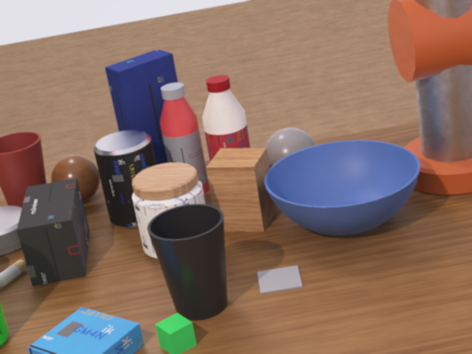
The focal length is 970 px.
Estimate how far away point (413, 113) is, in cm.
373.6
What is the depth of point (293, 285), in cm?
105.9
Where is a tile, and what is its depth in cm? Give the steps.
Position in the image: (279, 279)
Endpoints: (258, 283), (299, 276)
Apparent span = √((299 − 258)² + (283 − 276)²) = 42 px
Real span ≈ 4.6 cm
Depth = focal length × real span / apparent span = 970 × 4.6 / 42 = 106.2 cm
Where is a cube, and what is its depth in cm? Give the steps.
Position in the image: (175, 334)
Endpoints: (159, 337), (193, 330)
Apparent span = √((193 − 159)² + (337 − 330)²) = 35 px
Real span ≈ 3.6 cm
Depth = focal length × real span / apparent span = 970 × 3.6 / 35 = 99.8 cm
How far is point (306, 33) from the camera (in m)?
4.908
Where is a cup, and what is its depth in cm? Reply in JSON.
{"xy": [21, 165], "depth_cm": 129.3}
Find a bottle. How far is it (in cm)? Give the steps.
Position in the image: (182, 131)
Endpoints: (163, 143), (200, 136)
Apparent span = √((200 − 163)² + (143 − 136)²) = 38 px
Real span ≈ 4.9 cm
Depth = focal length × real span / apparent span = 970 × 4.9 / 38 = 125.1 cm
